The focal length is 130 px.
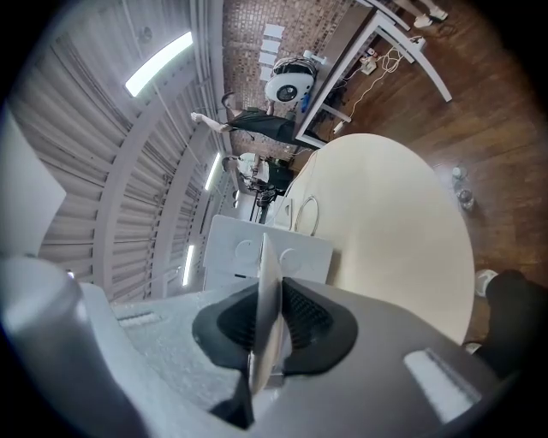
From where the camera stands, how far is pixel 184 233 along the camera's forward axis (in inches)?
141.95

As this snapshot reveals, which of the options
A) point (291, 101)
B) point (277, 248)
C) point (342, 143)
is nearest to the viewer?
point (277, 248)

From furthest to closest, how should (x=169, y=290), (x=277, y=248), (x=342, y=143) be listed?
(x=169, y=290), (x=342, y=143), (x=277, y=248)

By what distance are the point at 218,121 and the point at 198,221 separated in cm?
340.9

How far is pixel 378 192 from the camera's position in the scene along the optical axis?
194 millimetres

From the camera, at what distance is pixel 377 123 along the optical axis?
0.947 meters

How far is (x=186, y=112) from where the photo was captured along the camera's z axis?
2046mm

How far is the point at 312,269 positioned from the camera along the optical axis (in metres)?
0.243

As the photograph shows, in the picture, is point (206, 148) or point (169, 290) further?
point (206, 148)

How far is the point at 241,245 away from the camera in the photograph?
21.5 centimetres

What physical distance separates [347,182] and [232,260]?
305 mm

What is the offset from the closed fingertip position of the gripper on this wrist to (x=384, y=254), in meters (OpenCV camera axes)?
(0.168, 0.005, 0.054)

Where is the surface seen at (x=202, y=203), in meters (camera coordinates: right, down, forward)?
(-2.723, -0.490, 4.303)

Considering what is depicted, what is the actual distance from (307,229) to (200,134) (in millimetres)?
3783

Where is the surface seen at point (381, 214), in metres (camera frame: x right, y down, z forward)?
(0.172, -0.004, 0.181)

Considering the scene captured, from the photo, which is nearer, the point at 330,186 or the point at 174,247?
the point at 330,186

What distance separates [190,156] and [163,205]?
1.306m

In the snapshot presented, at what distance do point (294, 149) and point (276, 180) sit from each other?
7.958 ft

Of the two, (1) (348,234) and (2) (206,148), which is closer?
(1) (348,234)

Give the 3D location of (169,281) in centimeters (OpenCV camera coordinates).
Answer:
(-310.7, 187.2, 283.6)

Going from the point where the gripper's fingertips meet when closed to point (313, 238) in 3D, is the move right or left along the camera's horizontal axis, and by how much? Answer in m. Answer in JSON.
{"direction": "right", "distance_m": 0.077}

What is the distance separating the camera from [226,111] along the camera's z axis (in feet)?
9.195

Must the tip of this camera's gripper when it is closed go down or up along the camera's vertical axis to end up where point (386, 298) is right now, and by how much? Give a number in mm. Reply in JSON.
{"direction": "down", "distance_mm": 64}

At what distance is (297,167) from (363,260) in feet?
12.585

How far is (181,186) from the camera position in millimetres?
2511

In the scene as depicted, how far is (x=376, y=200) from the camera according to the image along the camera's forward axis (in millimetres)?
196

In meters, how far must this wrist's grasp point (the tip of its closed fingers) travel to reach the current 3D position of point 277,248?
0.123
